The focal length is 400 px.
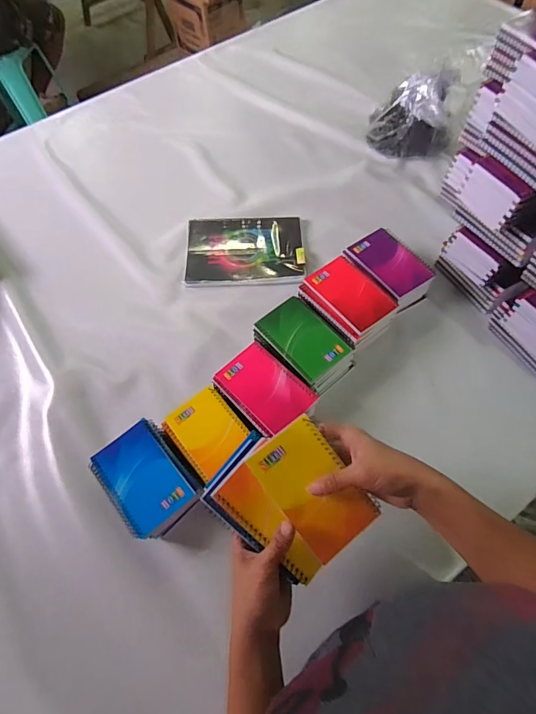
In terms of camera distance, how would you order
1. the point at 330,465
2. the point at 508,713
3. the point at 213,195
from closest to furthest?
the point at 508,713
the point at 330,465
the point at 213,195

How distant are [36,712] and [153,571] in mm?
183

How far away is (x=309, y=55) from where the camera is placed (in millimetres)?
1072

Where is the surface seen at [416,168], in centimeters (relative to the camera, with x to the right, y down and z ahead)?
(30.8, -39.1, 84.0)

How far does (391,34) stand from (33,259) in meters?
1.127

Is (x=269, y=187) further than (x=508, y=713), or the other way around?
(x=269, y=187)

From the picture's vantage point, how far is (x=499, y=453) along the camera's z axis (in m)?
0.565

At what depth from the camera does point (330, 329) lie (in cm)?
60.0

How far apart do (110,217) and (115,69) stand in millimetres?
2003

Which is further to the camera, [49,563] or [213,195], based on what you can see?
[213,195]

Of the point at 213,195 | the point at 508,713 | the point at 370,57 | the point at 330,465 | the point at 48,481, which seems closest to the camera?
the point at 508,713

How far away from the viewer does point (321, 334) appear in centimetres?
59.7

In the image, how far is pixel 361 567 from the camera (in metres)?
0.493

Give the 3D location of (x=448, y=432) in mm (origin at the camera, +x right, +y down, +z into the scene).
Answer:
(257, 107, 576)

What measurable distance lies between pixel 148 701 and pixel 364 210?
2.652ft

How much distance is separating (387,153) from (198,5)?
5.431 ft

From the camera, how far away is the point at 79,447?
0.596 meters

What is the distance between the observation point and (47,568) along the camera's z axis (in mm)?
529

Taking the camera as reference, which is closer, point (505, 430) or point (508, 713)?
point (508, 713)

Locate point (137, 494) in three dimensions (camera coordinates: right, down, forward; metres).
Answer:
(-0.166, 0.175, 0.514)

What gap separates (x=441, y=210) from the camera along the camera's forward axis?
757mm

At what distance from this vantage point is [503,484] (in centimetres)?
53.6

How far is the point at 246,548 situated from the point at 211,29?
239.1 centimetres
